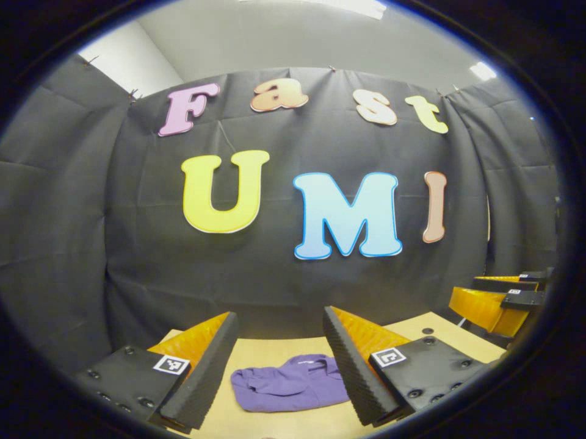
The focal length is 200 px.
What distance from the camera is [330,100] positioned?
2.454 feet

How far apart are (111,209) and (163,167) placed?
0.400 metres

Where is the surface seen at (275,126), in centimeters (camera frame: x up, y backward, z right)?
(44.1, -72.9, -6.3)

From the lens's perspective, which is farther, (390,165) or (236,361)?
(390,165)

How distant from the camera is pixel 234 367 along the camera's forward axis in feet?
1.411

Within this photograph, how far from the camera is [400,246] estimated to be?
70.0cm

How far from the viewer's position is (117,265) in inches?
25.25

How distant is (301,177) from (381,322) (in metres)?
0.768

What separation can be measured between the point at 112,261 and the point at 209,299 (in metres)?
0.585

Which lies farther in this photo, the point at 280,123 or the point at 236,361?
the point at 280,123

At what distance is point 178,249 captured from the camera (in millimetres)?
670

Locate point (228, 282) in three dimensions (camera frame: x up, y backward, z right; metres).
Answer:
(-0.269, -0.666, -0.237)

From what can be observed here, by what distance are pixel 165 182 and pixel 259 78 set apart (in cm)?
76.1

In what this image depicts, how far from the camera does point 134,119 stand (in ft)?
2.344

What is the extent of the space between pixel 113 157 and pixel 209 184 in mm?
710

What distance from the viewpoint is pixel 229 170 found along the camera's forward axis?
0.714m

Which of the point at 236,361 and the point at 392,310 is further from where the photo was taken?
the point at 392,310

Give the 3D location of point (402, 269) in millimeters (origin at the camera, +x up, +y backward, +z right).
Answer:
(-228, -693, 458)

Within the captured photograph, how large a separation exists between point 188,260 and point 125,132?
0.954 metres

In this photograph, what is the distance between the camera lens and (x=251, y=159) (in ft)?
2.334

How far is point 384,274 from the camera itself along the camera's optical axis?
27.14 inches
